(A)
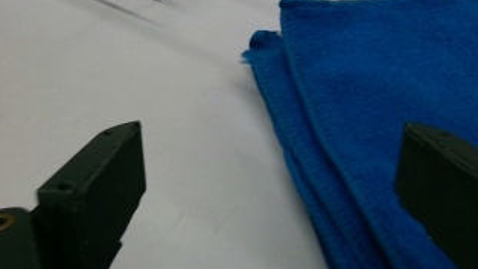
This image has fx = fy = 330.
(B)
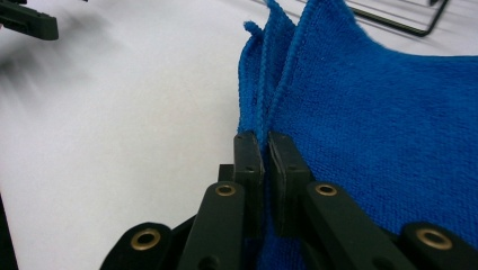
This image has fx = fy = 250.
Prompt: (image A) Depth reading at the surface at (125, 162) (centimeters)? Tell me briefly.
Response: It's about 8.5 centimetres away.

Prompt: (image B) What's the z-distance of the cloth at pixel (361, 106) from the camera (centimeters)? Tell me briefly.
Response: The cloth at pixel (361, 106) sits about 15.1 centimetres away.

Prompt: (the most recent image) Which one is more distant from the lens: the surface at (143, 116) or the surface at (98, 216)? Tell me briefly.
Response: It's the surface at (143, 116).

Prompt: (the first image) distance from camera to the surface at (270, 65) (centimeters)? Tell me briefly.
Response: I'd say 18.9 centimetres.

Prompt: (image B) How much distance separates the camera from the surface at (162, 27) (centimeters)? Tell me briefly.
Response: Somewhere near 26.4 centimetres.

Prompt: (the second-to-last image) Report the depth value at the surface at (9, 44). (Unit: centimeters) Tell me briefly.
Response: That's 23.2 centimetres.

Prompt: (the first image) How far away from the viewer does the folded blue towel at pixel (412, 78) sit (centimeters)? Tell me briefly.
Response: It's about 18.1 centimetres away.

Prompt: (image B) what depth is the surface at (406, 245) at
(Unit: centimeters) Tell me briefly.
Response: I'd say 5.5 centimetres.

